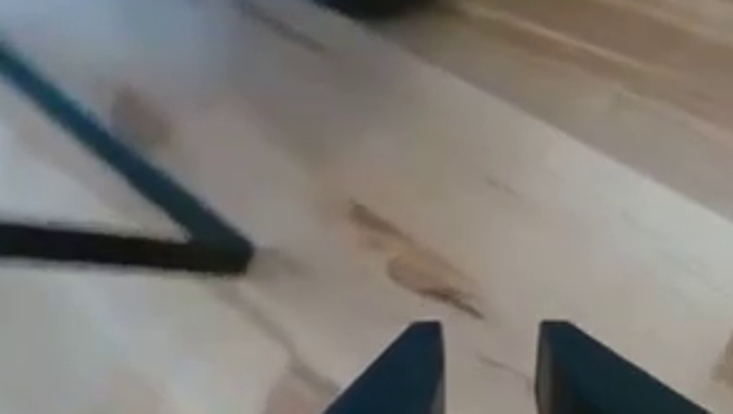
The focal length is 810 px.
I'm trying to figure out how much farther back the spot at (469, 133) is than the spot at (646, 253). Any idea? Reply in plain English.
Close to 1.1 inches.
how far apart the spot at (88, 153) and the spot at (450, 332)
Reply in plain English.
They're about 6.2 inches apart.
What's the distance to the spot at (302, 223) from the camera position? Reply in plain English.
It's roughly 9.5 inches from the lens.
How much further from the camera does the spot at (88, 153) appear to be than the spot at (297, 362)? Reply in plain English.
2.4 inches, approximately.
